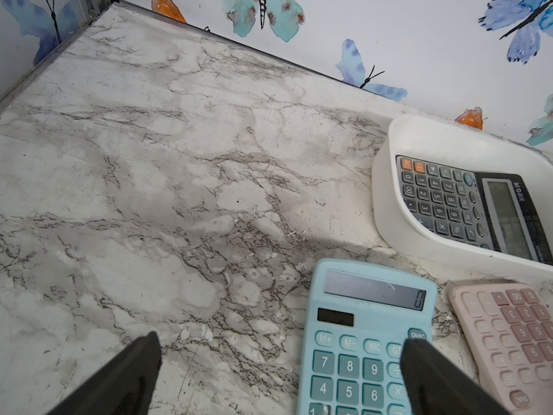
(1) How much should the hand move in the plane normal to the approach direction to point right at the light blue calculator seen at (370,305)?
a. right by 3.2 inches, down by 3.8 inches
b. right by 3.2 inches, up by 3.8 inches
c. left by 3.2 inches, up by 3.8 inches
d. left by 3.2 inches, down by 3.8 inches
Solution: a. right by 3.2 inches, down by 3.8 inches
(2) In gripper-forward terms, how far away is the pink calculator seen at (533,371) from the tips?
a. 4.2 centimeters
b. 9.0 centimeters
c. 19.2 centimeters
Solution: b. 9.0 centimeters
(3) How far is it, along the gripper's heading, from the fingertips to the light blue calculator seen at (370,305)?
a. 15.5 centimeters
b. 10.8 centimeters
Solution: b. 10.8 centimeters
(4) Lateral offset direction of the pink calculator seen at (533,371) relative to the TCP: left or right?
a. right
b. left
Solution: a. right
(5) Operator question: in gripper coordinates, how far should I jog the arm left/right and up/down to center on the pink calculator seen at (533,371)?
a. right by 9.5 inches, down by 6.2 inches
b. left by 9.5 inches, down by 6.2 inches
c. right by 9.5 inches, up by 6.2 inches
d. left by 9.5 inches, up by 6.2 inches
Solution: a. right by 9.5 inches, down by 6.2 inches
